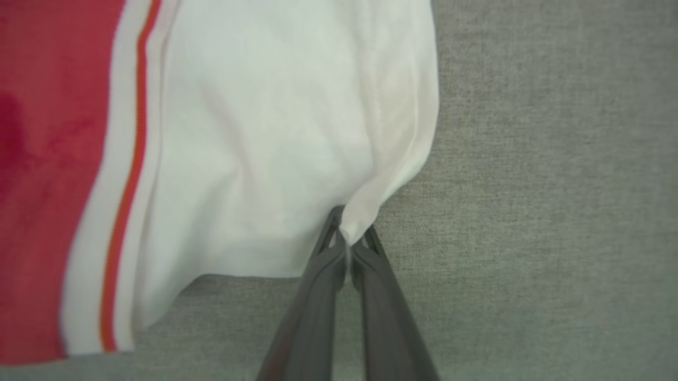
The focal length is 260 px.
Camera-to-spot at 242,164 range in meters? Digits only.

0.089

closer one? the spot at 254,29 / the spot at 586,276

spot at 254,29

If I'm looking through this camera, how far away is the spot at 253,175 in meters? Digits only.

0.089

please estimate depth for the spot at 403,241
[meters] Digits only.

0.096

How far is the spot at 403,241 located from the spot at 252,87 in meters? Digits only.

0.075

